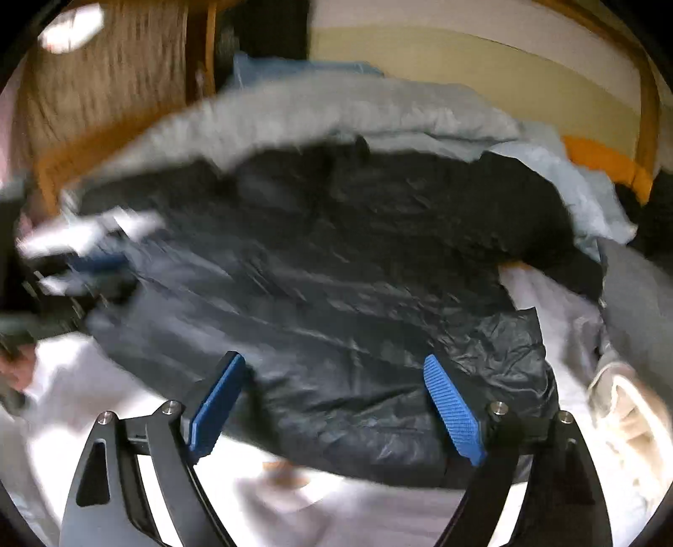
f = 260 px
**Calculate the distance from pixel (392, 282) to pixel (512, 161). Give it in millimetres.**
Approximately 318 millimetres.

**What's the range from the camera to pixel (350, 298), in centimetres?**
Looks like 23.0 centimetres.

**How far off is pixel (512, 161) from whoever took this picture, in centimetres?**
About 31.6 centimetres from the camera.

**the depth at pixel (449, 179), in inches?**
The depth is 14.1 inches.

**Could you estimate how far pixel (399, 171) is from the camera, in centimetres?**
I'd estimate 40.8 centimetres.

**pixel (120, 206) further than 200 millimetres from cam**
yes

